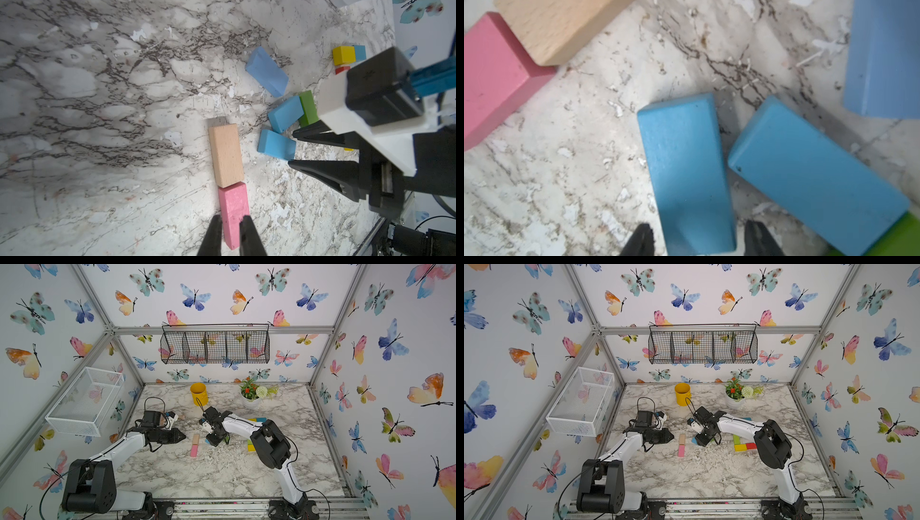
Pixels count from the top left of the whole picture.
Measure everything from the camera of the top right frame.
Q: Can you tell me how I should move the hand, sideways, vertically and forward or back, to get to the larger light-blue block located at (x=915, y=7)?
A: right 67 mm, then up 77 mm, then forward 18 mm
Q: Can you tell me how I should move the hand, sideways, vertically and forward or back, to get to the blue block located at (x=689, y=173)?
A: left 2 mm, then up 22 mm, then forward 10 mm
